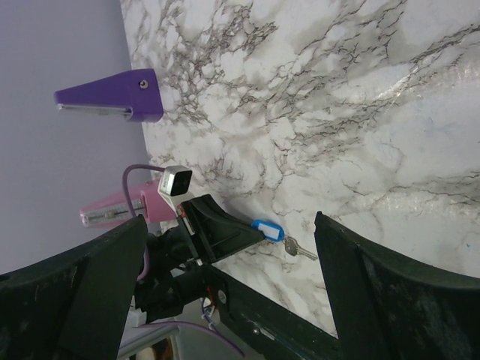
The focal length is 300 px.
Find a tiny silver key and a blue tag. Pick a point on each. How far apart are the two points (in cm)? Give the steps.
Tiny silver key: at (292, 247), depth ≈ 39.1 cm
Blue tag: at (274, 232), depth ≈ 40.5 cm
Gap in the image plane ≈ 2.9 cm
Depth gap = 40.5 - 39.1 = 1.4 cm
Total distance = sqrt(gap in the image plane^2 + depth gap^2) = sqrt(2.9^2 + 1.4^2) = 3.2 cm
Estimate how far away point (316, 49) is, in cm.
29.9
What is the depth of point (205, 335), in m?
0.731
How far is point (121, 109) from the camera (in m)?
0.621
